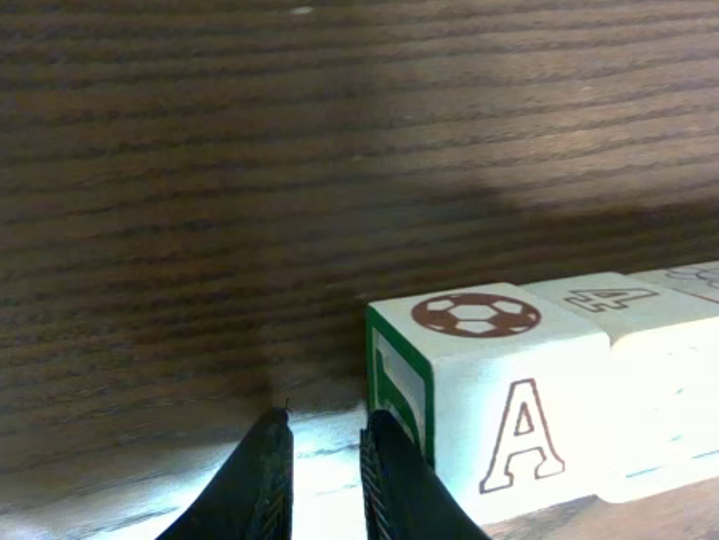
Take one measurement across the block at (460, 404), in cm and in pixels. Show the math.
True size ≈ 3.9 cm
Edges: (369, 404), (597, 404)
Apparent size = 597 − 369 = 228 px
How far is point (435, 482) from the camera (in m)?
0.07
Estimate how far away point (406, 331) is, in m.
0.09
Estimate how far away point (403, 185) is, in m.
0.10
